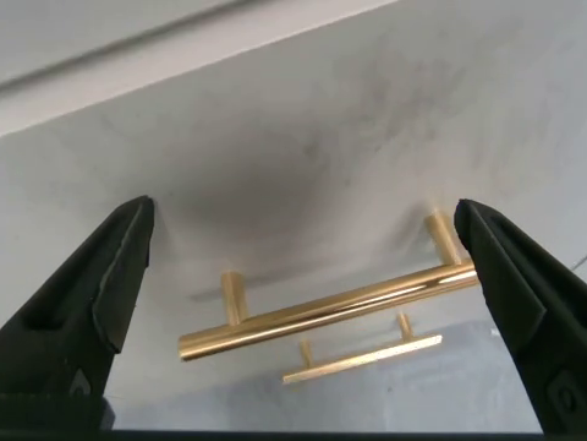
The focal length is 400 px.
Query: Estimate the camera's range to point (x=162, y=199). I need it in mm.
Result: 137 millimeters
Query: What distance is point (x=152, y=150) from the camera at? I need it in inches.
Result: 4.8 inches
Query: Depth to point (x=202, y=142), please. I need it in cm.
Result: 12.3 centimeters
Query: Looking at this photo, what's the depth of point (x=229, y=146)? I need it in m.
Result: 0.126 meters
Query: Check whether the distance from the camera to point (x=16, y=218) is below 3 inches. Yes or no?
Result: no
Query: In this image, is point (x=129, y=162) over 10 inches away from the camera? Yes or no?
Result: no
